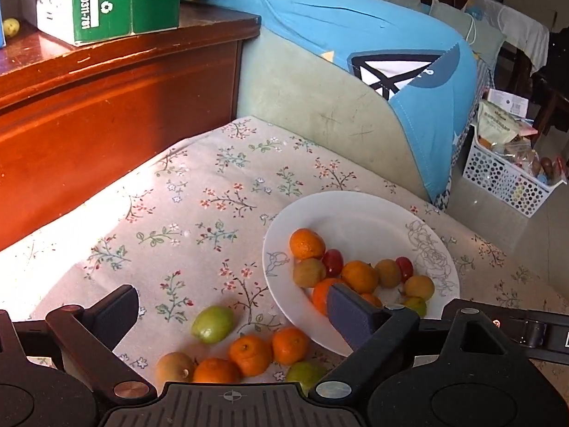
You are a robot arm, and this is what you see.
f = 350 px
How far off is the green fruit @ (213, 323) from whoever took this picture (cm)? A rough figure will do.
25
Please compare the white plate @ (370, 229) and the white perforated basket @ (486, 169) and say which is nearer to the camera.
white plate
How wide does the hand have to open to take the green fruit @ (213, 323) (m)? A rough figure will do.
0.03
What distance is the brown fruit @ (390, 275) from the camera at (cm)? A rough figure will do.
28
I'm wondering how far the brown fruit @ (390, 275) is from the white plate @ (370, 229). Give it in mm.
78
